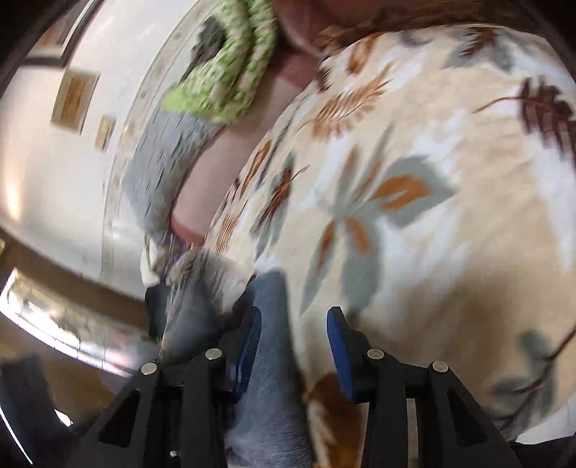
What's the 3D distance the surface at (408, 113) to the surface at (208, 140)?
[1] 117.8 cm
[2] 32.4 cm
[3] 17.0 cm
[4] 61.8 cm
4
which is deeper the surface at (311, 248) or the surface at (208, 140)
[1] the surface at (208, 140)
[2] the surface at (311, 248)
1
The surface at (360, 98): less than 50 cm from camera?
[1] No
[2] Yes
2
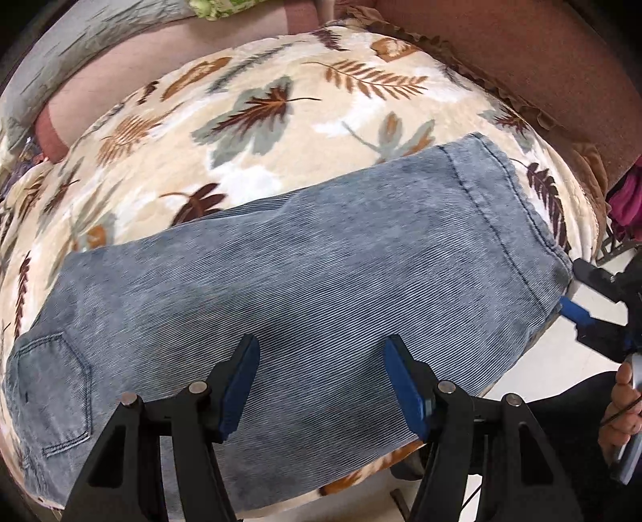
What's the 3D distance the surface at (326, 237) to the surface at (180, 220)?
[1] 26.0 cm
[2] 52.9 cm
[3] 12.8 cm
3
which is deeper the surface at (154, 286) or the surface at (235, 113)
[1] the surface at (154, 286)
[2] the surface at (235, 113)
2
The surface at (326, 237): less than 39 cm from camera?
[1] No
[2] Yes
2
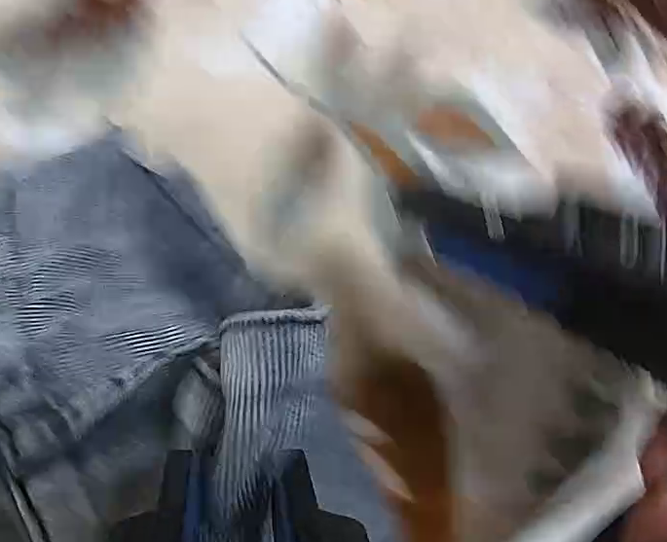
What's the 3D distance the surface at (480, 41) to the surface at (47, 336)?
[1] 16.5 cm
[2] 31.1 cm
2
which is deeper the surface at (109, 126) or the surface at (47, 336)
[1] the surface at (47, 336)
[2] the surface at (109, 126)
2
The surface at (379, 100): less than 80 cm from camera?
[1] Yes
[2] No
1
